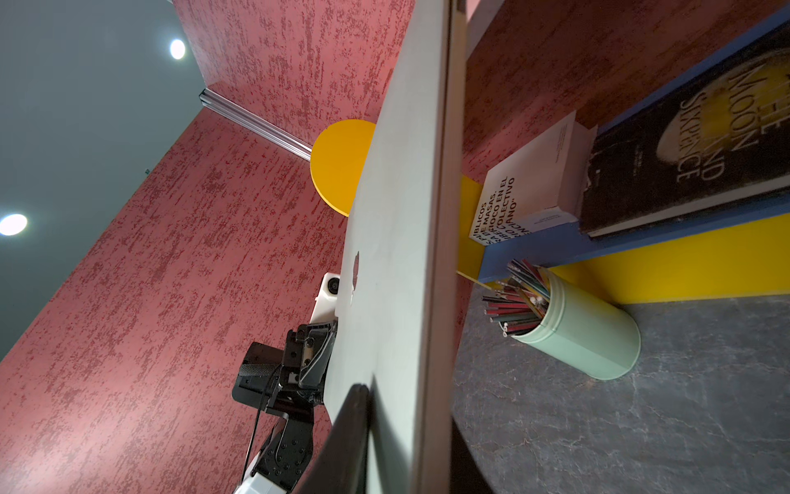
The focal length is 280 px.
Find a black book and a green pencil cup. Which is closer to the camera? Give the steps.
Black book: at (700, 151), depth: about 25.2 cm
Green pencil cup: at (585, 333), depth: about 36.2 cm
Comparison: 25.2 < 36.2
Closer: black book
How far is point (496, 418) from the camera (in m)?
0.562
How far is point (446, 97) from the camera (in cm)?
6.6
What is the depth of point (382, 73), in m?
0.547
